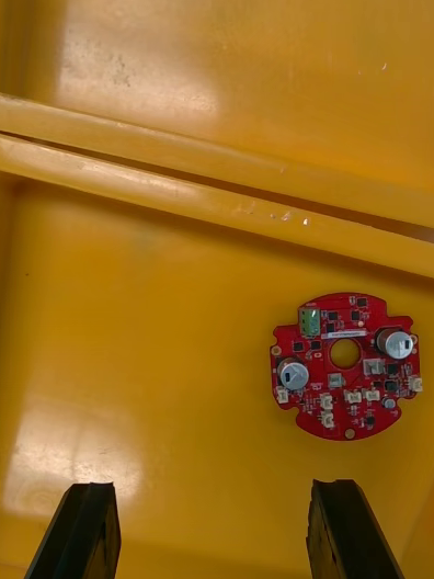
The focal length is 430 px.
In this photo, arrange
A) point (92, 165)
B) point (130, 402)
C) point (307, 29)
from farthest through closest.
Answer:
point (130, 402)
point (307, 29)
point (92, 165)

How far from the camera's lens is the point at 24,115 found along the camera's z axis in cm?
18.2

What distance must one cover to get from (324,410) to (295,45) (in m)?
0.210

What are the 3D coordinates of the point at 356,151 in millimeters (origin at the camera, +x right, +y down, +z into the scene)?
(80, -79, 247)

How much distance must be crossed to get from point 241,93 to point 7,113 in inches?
4.85

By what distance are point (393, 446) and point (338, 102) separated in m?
0.219

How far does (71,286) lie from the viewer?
0.261 metres

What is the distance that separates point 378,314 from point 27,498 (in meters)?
0.263

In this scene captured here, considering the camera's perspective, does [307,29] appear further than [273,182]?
Yes

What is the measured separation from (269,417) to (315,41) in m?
0.224

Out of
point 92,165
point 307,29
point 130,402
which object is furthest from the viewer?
point 130,402

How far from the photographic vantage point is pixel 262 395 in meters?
0.275

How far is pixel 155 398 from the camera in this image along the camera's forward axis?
27.6 centimetres

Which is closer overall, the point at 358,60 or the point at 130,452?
the point at 358,60

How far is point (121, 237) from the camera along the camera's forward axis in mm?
256

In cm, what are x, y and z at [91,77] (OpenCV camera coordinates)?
(-7.0, -11.8, 23.8)

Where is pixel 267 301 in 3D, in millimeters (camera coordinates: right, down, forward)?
(31, 7, 263)

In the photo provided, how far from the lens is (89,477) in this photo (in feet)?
0.944

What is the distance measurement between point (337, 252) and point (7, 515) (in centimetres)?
28.3

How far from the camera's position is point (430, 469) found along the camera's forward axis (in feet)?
0.938

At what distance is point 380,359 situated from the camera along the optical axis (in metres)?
0.261

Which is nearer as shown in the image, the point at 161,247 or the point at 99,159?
the point at 99,159

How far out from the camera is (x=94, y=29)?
0.233 metres
